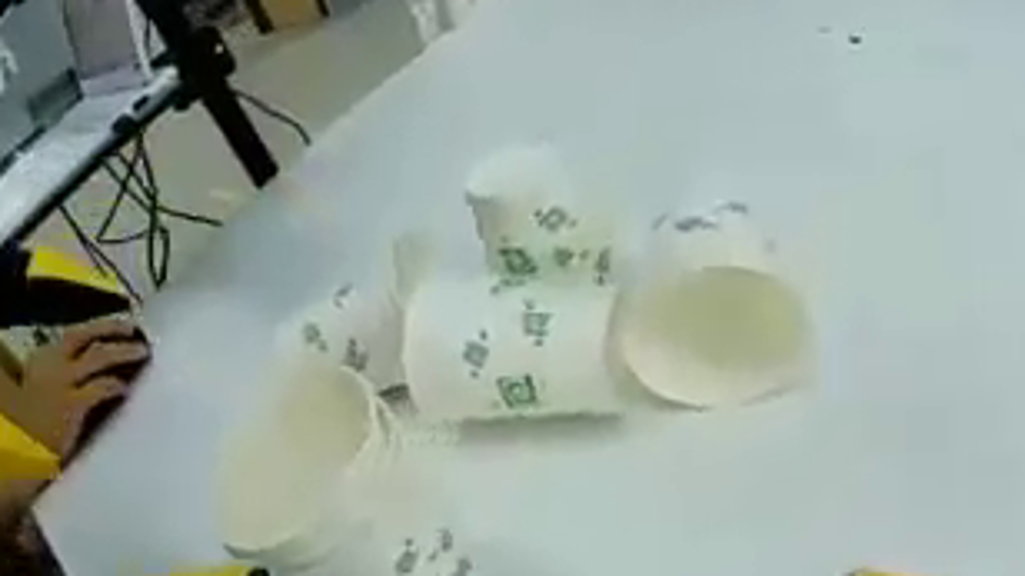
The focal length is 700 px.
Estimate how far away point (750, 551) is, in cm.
22.8
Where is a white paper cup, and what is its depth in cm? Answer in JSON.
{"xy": [537, 234], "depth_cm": 32.2}
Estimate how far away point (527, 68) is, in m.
0.660
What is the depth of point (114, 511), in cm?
35.4
